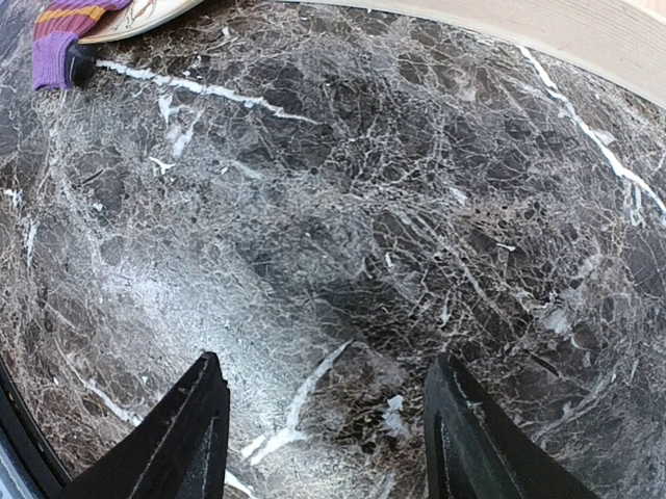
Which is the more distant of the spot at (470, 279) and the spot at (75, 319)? The spot at (75, 319)
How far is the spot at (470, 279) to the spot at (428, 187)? 42 mm
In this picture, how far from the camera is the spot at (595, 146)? 133 mm
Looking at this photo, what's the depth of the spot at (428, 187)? 143 mm
